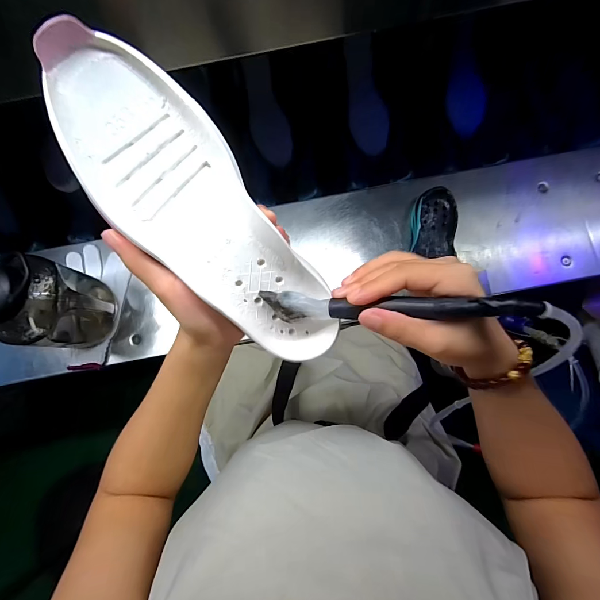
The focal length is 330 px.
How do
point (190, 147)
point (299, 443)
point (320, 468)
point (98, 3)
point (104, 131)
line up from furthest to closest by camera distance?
point (98, 3) → point (299, 443) → point (320, 468) → point (190, 147) → point (104, 131)

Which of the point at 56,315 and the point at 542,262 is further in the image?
the point at 542,262

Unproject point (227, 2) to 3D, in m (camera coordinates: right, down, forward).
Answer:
(-0.137, -0.563, 0.632)

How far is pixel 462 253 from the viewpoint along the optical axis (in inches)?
23.24

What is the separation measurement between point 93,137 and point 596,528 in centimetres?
43.2

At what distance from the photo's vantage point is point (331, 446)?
0.270m

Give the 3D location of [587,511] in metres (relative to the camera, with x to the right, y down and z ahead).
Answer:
(0.220, 0.162, 0.249)

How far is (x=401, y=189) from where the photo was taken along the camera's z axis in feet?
2.054

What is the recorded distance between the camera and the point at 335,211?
61.5 cm

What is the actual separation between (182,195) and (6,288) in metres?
0.332

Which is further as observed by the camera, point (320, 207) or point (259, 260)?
point (320, 207)

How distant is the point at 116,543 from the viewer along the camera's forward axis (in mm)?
229

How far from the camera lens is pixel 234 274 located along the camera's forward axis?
24.0 cm

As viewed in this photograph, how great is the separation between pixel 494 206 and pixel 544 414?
1.553 feet

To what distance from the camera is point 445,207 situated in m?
0.586

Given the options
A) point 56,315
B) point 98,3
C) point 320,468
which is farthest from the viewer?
point 98,3

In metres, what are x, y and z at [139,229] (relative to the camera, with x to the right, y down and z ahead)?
(-0.104, -0.046, 0.211)

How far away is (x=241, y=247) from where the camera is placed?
0.237 m

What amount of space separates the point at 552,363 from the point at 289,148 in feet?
1.948

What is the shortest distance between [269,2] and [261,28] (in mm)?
42

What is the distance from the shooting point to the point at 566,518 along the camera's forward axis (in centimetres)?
24.0

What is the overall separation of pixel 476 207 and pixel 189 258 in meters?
0.572

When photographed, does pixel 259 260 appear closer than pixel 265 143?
Yes
